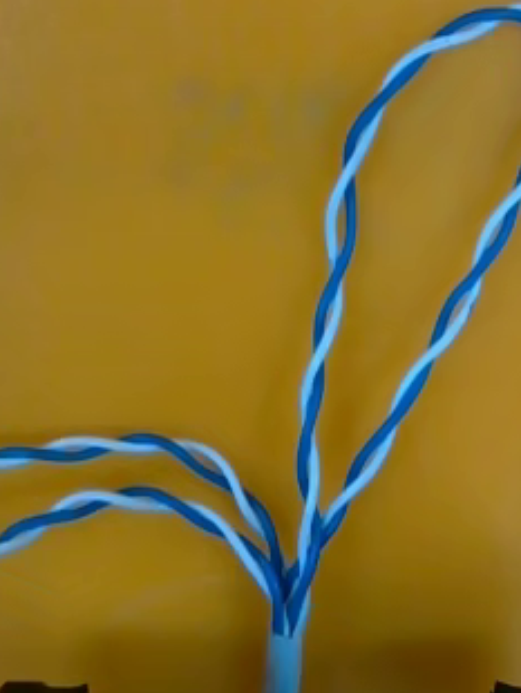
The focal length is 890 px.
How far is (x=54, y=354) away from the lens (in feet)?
0.337

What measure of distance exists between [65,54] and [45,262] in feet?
0.075

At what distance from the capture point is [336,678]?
0.115 metres

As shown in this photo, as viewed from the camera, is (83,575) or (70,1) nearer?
(70,1)

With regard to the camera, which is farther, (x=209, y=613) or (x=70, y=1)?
(x=209, y=613)

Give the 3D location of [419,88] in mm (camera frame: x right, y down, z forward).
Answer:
(17, -28, 93)

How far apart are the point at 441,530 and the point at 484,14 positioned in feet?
0.198

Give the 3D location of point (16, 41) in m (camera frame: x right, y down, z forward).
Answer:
(-0.026, -0.033, 0.093)

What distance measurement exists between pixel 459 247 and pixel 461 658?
0.053m

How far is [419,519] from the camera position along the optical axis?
4.25 inches

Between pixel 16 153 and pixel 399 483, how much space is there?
0.058 meters

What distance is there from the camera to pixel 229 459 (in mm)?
106

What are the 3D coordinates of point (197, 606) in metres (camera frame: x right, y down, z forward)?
(-0.008, 0.032, 0.112)

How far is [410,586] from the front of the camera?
0.111 metres

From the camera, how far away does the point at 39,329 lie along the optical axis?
102 mm

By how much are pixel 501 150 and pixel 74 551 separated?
6.9 cm

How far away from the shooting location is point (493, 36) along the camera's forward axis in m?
0.091

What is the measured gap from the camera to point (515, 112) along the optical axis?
0.094 metres

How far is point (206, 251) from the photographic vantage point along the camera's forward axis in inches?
3.89
